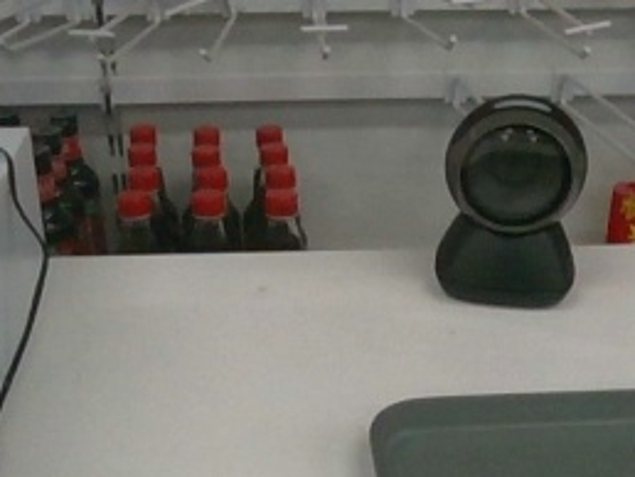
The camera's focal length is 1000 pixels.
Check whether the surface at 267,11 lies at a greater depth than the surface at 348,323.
yes
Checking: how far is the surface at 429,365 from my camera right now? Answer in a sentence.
From the lens, the surface at 429,365 is about 60.6 cm away.
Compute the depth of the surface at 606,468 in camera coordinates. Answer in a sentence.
Relative to the camera, the surface at 606,468 sits at a depth of 50.6 cm.
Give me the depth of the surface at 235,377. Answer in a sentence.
The z-distance from the camera to the surface at 235,377 is 59.3 cm.
